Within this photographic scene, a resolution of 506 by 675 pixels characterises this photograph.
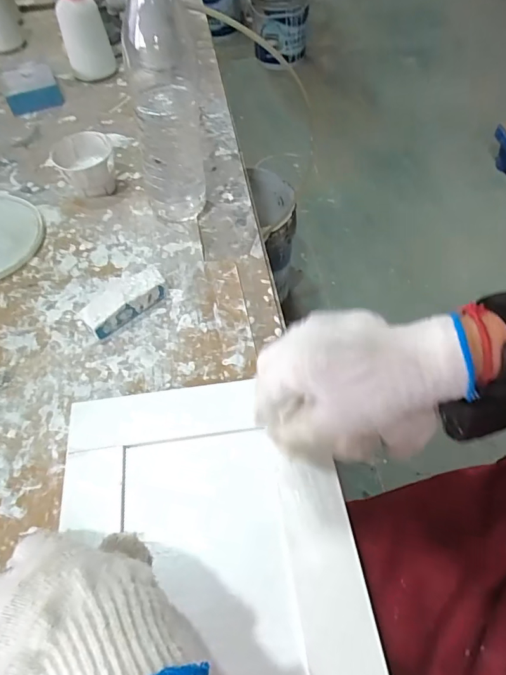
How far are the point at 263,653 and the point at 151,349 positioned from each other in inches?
8.79

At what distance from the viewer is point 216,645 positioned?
0.246 meters

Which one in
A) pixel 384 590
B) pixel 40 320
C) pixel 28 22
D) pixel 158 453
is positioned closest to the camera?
pixel 158 453

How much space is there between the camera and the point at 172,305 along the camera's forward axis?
1.306ft

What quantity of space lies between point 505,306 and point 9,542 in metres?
0.334

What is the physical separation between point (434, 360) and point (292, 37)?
2.482 m

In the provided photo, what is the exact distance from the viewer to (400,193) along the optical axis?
1.847 metres

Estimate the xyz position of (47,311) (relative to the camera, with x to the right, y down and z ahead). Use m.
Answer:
(-0.181, -0.023, 0.399)

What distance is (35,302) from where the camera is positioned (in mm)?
406

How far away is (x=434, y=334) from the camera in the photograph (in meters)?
0.258

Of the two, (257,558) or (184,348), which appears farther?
(184,348)

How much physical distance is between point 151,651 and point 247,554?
0.384 ft

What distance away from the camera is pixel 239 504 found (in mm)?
291

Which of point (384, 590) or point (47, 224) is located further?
point (47, 224)

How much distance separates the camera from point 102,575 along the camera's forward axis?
0.198 m

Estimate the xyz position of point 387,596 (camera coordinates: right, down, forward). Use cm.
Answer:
(10.4, 20.0, 35.0)

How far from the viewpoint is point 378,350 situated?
255 millimetres

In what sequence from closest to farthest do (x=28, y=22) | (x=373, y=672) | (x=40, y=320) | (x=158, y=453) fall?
(x=373, y=672) < (x=158, y=453) < (x=40, y=320) < (x=28, y=22)

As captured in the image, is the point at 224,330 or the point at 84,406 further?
the point at 224,330

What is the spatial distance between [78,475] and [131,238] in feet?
0.792

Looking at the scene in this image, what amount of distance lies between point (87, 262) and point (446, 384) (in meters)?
0.336

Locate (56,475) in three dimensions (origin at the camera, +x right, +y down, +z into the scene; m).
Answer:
(-0.137, 0.096, 0.315)

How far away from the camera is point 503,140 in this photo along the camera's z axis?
5.327 ft
